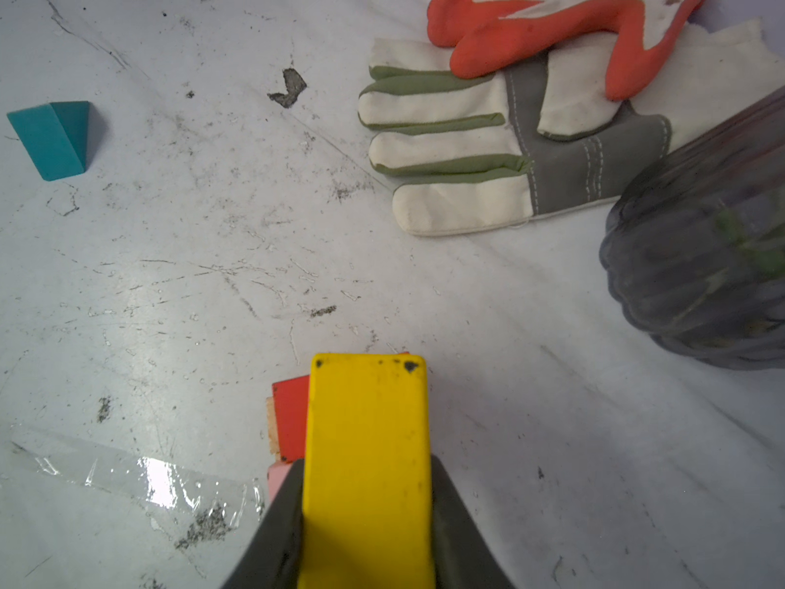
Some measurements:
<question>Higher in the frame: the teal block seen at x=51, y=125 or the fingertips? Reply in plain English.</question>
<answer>The teal block seen at x=51, y=125 is higher in the frame.</answer>
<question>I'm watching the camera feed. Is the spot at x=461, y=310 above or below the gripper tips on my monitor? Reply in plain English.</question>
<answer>The spot at x=461, y=310 appears above the gripper tips in the image.</answer>
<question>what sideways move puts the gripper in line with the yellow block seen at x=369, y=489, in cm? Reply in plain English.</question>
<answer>Just about 0.3 cm right.</answer>
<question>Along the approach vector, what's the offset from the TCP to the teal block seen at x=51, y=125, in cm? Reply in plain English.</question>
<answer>Approximately 17.4 cm.</answer>
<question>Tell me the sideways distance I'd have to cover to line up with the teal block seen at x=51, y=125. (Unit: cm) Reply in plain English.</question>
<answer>Maybe 19.7 cm left.</answer>
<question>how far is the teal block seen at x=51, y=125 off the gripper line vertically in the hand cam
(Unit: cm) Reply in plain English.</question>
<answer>7.7 cm up.</answer>
